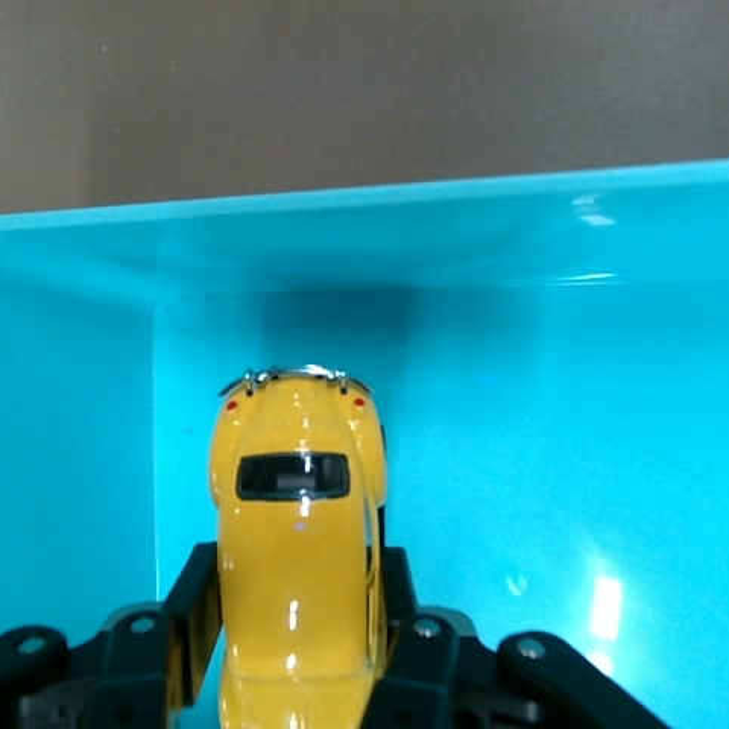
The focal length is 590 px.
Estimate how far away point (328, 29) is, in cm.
23.6
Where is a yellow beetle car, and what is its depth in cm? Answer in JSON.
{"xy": [295, 547], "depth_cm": 14.0}
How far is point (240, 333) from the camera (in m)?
0.245
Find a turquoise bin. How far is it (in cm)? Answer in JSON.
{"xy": [35, 381], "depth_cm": 19.6}
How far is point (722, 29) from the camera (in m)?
0.202
